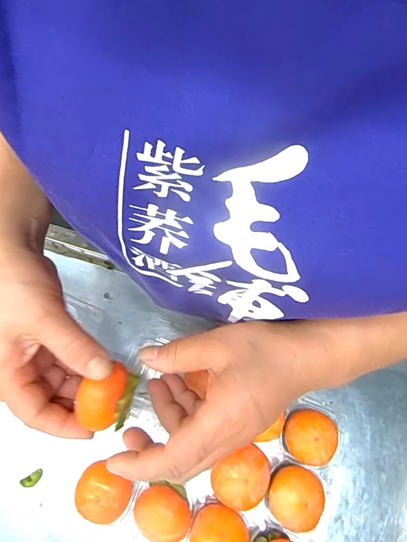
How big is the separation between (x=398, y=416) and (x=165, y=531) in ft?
0.837

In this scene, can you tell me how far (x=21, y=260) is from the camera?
0.765ft

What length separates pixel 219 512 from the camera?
0.304m

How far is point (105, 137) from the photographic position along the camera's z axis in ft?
0.495

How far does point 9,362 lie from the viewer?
8.95 inches

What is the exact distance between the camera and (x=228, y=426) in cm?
20.9

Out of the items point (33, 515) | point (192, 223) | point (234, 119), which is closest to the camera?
point (234, 119)

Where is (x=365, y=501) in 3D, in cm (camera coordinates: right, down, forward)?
(15.4, 22.0, 33.8)

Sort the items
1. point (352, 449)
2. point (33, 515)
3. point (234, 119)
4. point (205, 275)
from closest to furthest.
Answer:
point (234, 119), point (205, 275), point (33, 515), point (352, 449)

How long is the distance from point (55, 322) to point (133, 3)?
0.574ft

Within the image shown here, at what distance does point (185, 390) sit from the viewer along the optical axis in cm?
28.6

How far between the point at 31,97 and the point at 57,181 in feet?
0.138

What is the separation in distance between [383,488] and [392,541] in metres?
0.044

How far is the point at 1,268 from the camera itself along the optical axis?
0.747ft

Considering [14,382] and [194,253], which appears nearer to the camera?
[194,253]

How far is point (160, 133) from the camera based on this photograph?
14.3cm

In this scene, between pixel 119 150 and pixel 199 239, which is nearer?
pixel 119 150

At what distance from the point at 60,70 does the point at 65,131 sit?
2.5cm

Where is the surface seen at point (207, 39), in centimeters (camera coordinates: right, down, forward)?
(0.1, -7.7, 11.8)

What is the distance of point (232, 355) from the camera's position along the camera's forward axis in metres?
0.226

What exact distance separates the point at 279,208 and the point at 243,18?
0.074 metres

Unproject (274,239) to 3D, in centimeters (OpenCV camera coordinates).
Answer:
(3.4, -1.5, 16.8)

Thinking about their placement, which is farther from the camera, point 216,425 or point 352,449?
point 352,449
